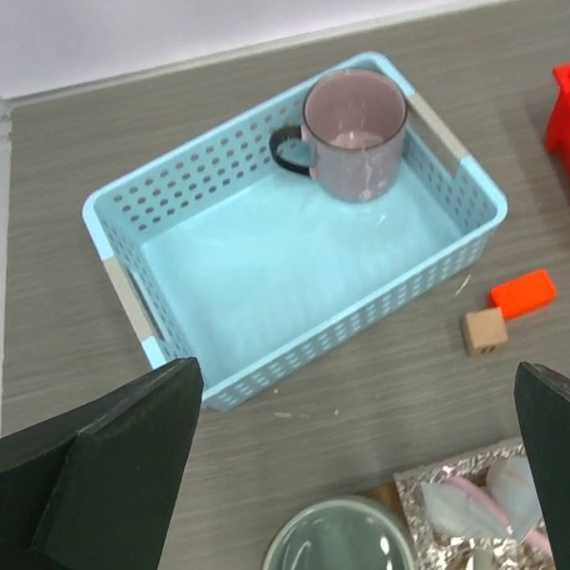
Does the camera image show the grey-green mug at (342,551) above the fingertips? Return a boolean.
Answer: False
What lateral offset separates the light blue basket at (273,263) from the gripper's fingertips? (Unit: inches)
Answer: 3.2 in left
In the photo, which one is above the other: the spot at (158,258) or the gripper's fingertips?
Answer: The spot at (158,258)
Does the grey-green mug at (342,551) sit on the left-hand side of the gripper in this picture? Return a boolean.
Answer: True
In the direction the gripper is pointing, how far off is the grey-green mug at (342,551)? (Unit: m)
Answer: 0.027 m
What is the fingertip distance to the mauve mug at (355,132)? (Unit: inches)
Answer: 15.4 in
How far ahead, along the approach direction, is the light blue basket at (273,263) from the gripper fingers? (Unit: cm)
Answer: 27.2 cm
